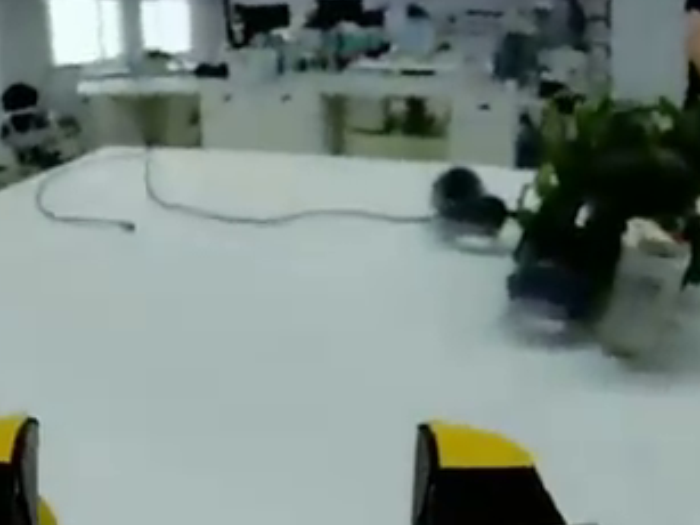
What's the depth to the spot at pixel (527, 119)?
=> 2.57 metres
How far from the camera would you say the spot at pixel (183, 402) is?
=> 0.41 metres
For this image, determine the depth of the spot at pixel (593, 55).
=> 3.37 metres
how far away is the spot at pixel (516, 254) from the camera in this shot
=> 0.65 metres
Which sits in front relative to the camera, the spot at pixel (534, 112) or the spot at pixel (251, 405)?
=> the spot at pixel (251, 405)
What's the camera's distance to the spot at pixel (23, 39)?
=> 3.12 metres
